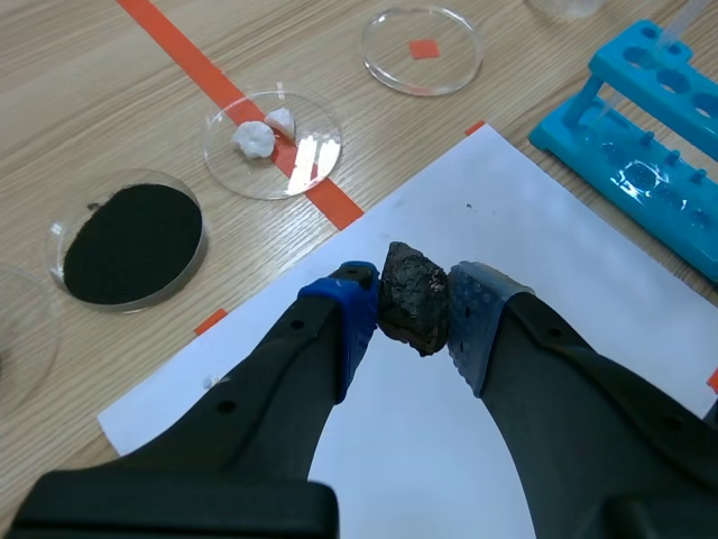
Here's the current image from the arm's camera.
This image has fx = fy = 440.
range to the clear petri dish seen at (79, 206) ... 11 inches
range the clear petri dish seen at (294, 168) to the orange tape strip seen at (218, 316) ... 4 inches
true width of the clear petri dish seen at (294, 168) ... 4 inches
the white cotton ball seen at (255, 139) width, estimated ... 1 inch
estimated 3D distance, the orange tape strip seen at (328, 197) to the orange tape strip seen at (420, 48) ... 6 inches
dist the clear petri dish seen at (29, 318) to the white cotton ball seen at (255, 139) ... 6 inches
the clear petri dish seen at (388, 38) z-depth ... 13 inches
